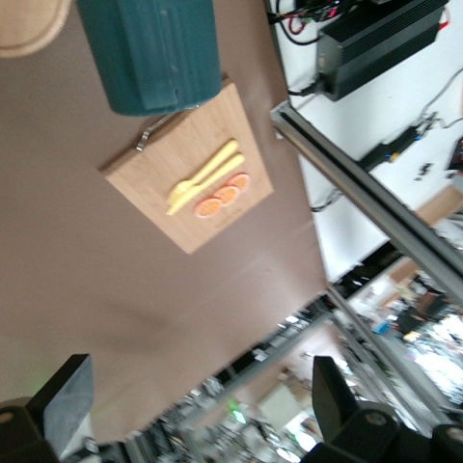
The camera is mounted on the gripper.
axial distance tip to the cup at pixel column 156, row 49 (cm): 3.8
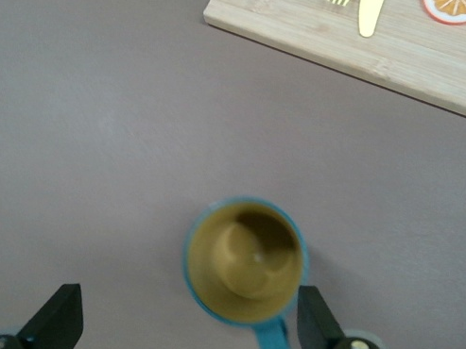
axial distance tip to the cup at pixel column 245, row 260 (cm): 16.1
